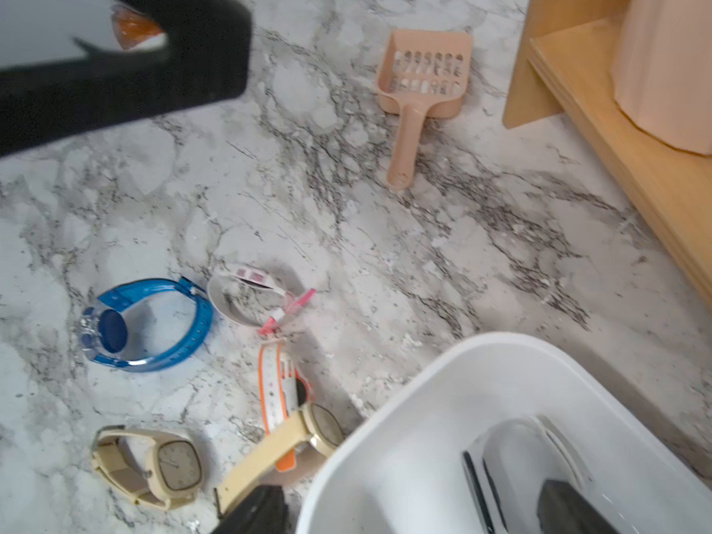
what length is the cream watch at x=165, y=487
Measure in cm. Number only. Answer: 6.9
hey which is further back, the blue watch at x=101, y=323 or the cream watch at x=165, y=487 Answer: blue watch
